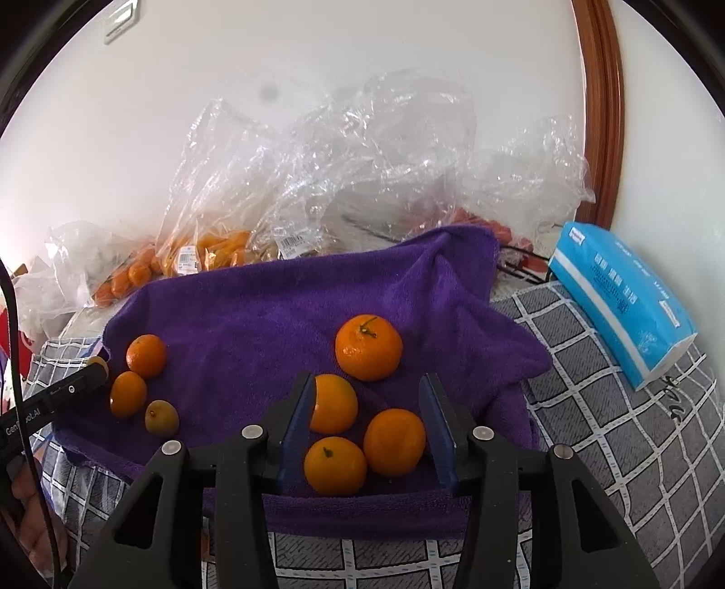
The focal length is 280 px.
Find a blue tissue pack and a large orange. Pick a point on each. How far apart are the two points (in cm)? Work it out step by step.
Blue tissue pack: pixel (597, 287), depth ≈ 17.4 cm
Large orange: pixel (368, 346), depth ≈ 16.1 cm
Offset in the image plane ≈ 19.5 cm
Depth offset = 17.4 - 16.1 = 1.3 cm
Total distance = √(offset in the image plane² + depth offset²) = √(19.5² + 1.3²) = 19.5 cm
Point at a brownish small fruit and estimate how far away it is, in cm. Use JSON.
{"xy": [162, 418], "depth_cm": 13.6}
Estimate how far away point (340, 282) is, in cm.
25.2
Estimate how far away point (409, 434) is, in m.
0.122
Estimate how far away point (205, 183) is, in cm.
28.5
